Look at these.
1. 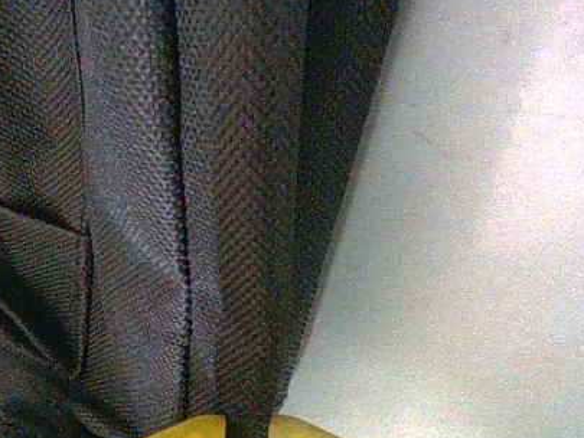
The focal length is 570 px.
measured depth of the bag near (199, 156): 76 mm
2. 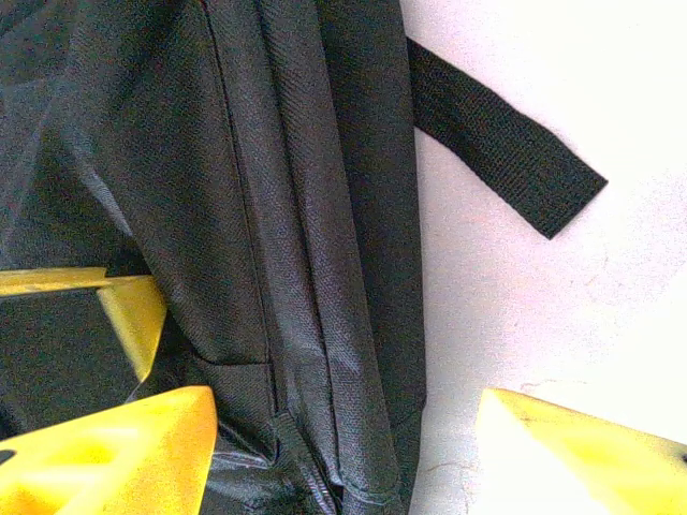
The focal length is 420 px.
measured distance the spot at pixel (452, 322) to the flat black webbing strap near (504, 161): 66 mm
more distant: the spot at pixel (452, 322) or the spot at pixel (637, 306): The spot at pixel (452, 322)
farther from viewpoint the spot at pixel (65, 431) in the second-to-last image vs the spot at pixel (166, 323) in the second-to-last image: The spot at pixel (65, 431) in the second-to-last image
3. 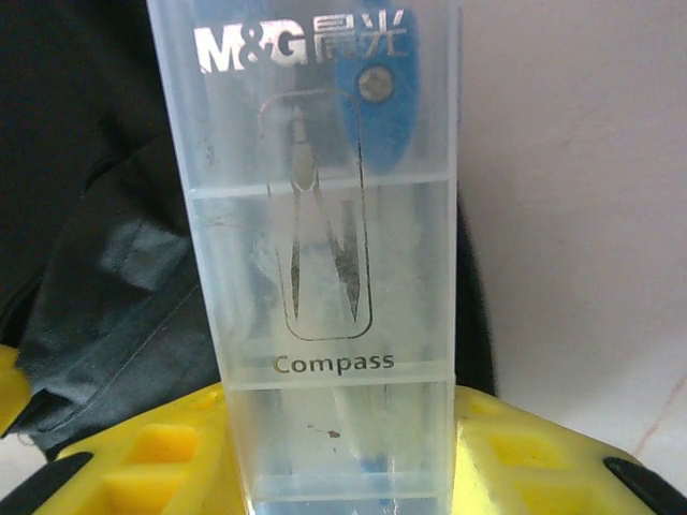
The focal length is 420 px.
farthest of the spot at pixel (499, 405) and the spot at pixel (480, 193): The spot at pixel (480, 193)
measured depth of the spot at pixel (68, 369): 189 mm
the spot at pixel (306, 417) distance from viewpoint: 71 mm
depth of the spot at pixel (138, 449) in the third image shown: 65 mm
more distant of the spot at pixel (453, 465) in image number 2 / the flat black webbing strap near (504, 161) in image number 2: The spot at pixel (453, 465) in image number 2
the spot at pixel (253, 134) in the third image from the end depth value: 72 mm
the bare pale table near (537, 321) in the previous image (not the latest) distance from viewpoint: 153 mm
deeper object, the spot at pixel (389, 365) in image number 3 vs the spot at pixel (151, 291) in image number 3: The spot at pixel (151, 291) in image number 3
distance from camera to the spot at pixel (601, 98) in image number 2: 134 mm
